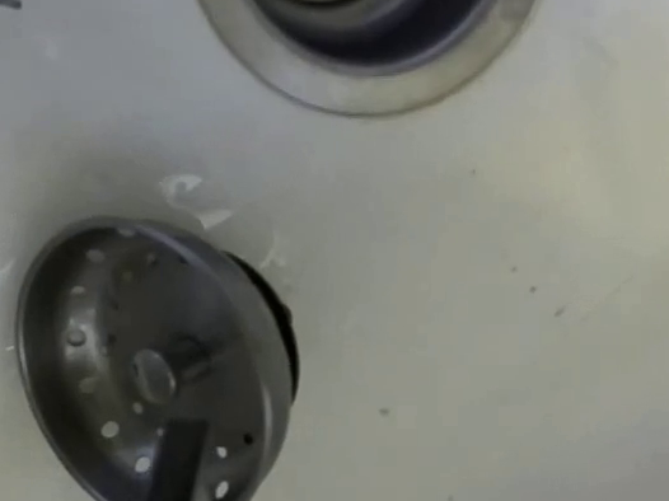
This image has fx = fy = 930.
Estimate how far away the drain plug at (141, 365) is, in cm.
24.5
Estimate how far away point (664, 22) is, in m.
0.28
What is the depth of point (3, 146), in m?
0.23
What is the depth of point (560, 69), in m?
0.28
